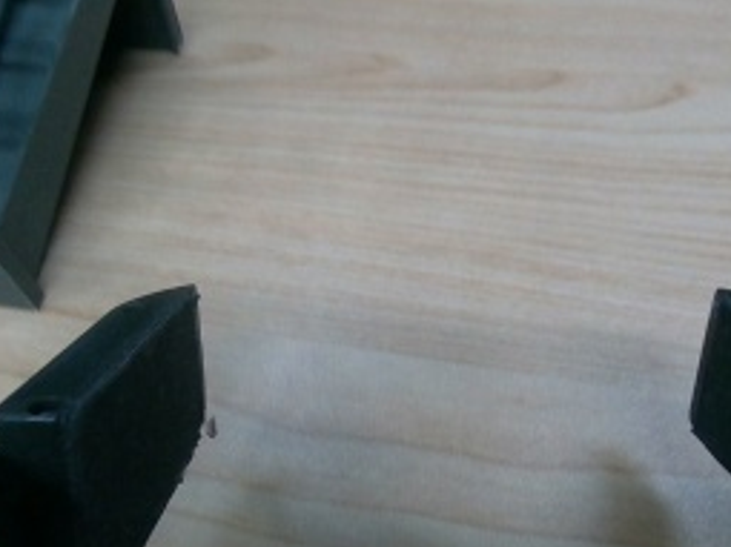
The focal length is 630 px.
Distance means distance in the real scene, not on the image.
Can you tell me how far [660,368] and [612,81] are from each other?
0.089 metres

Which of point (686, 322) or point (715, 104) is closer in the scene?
point (686, 322)

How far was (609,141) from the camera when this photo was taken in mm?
157

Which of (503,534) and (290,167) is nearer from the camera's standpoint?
(503,534)

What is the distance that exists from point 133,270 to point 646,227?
0.116m

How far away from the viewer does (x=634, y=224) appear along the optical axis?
0.141 m

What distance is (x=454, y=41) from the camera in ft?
0.609

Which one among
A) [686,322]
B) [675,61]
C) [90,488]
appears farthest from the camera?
[675,61]

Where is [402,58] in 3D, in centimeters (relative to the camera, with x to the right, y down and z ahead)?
(1.1, -6.2, 18.2)

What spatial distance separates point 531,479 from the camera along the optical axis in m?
0.108

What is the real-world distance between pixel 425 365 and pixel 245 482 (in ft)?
0.132

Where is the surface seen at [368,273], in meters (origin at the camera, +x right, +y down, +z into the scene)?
(0.001, 0.000, 0.137)

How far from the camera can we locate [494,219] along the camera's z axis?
0.473 ft

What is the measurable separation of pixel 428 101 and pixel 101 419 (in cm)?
12.8

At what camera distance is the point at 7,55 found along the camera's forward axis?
0.138 metres

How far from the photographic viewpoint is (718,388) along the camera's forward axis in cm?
8.6

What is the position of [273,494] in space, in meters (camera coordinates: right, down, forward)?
(-0.016, 0.039, 0.109)

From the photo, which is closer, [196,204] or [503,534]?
[503,534]

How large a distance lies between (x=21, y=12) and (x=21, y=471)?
118 millimetres

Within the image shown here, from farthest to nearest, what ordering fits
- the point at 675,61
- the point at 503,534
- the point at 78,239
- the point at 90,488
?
the point at 675,61 > the point at 78,239 > the point at 503,534 > the point at 90,488

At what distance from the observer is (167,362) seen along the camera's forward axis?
8.3 cm

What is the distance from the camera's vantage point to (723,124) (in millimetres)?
159

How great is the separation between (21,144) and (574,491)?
12.8 cm
